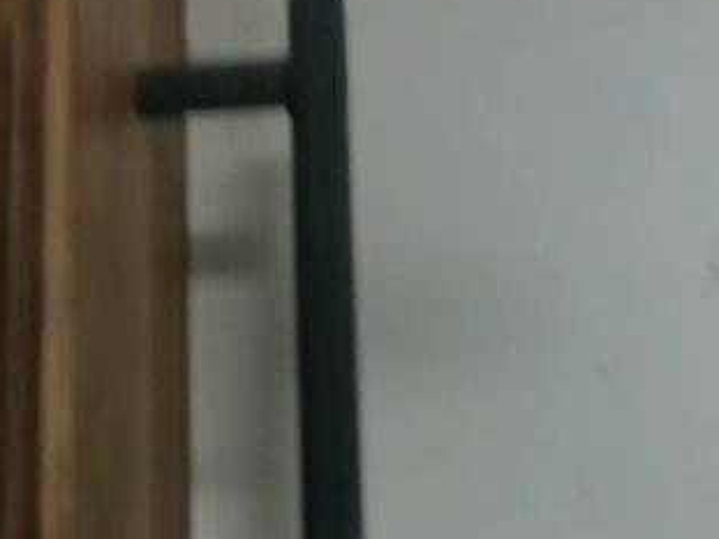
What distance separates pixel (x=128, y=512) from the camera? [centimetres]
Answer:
That's 33 cm.
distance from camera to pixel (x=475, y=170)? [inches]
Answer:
I'd estimate 17 in.
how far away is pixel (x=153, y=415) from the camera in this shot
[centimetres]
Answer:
Around 36 cm.
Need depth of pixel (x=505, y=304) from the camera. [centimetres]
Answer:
Maybe 41 cm.
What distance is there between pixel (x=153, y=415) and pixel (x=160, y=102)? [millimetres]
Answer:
It's about 83 mm.
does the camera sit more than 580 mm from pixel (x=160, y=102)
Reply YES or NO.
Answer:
NO
